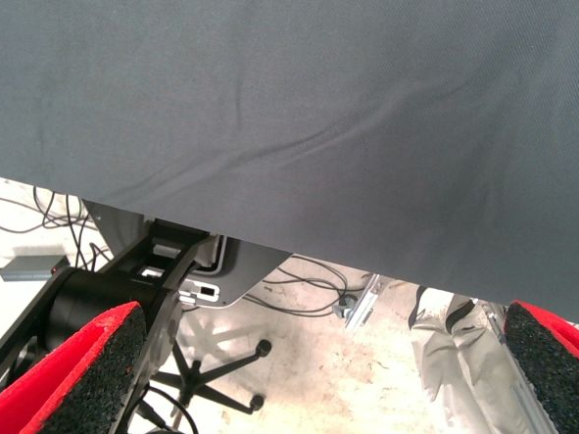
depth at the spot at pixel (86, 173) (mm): 242
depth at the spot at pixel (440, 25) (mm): 189
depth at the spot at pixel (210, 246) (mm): 869
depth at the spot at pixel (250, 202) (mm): 247
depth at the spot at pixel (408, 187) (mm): 233
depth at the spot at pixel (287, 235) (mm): 258
